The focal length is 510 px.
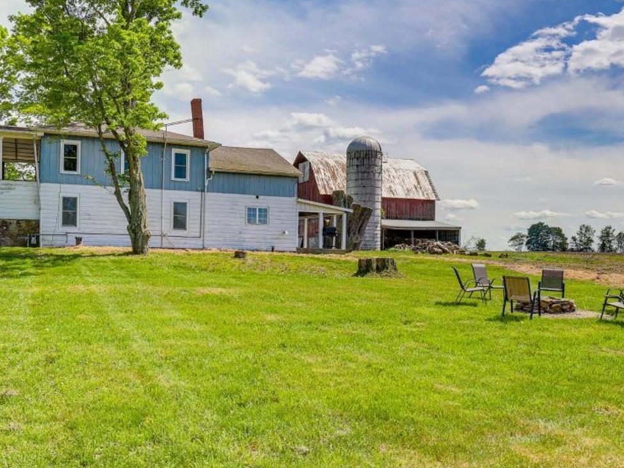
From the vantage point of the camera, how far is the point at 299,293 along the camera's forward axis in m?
14.6

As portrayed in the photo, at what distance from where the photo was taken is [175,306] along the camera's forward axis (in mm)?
11192

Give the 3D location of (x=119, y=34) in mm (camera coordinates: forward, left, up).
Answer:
(18114, 7072, 7271)

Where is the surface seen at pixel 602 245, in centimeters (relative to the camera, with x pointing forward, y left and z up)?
(5219, -2498, -132)

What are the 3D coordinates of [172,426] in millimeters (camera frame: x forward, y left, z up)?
(4641, 1345, -1847)

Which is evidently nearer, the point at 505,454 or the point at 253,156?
the point at 505,454

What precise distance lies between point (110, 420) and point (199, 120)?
30.7 meters

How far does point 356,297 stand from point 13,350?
9.48 meters

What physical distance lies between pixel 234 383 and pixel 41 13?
19467mm

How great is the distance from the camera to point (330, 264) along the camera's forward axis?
75.9ft

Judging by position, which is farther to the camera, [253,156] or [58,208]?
[253,156]

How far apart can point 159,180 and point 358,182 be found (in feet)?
51.9

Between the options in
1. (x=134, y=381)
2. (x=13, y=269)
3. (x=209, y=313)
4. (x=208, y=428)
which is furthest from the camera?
(x=13, y=269)

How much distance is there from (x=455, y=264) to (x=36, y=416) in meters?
24.4

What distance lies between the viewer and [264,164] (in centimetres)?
3224

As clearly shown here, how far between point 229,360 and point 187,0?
70.6 ft

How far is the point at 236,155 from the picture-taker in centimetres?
3252

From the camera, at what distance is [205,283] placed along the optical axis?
1539 cm

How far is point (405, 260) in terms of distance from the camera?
2840 cm

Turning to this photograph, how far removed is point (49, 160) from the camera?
2418 cm

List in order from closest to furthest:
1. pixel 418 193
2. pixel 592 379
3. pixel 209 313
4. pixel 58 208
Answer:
pixel 592 379
pixel 209 313
pixel 58 208
pixel 418 193

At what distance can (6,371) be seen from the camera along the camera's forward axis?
574cm

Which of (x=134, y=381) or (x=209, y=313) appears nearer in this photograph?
(x=134, y=381)
